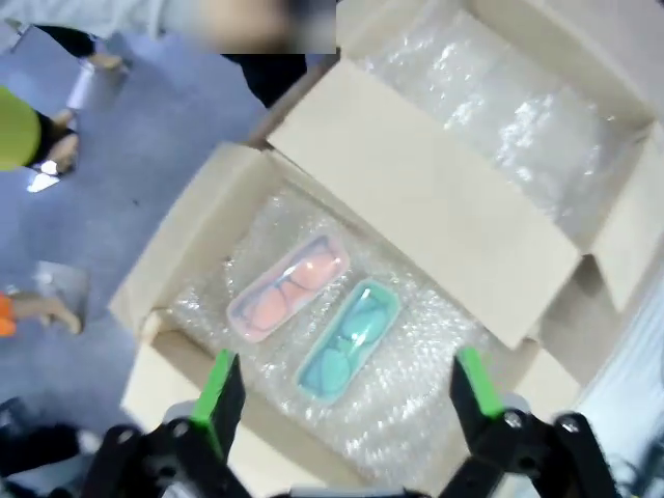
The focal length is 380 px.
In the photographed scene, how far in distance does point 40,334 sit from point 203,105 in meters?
1.41

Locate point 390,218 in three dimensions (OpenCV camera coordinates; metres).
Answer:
(0.064, -0.039, 0.404)

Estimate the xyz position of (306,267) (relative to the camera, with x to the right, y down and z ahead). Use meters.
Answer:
(-0.032, 0.016, 0.473)

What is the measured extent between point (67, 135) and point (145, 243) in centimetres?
78.8

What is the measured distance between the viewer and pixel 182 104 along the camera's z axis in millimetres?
1497

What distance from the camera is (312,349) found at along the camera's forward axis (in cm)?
45.4

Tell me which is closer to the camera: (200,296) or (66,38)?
(200,296)

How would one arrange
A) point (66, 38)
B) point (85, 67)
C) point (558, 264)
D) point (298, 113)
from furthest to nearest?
point (85, 67), point (66, 38), point (298, 113), point (558, 264)

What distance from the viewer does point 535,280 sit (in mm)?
363

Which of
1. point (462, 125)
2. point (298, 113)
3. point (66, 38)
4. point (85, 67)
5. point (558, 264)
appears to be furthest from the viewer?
point (85, 67)

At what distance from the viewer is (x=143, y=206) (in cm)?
147.9

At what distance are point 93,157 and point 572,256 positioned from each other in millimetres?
1903

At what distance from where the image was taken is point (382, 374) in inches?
17.88

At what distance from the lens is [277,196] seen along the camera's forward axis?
0.48 m

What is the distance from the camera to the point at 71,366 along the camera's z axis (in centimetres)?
145.7

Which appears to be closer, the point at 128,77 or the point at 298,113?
the point at 298,113

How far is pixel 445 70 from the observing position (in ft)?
1.50

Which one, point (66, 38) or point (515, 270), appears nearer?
point (515, 270)

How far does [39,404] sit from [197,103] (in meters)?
1.75

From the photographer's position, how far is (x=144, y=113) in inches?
59.74

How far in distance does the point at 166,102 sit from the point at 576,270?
5.529 ft

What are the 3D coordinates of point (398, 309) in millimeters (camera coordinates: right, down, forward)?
(81, 66, 444)

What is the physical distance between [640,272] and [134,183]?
68.18 inches
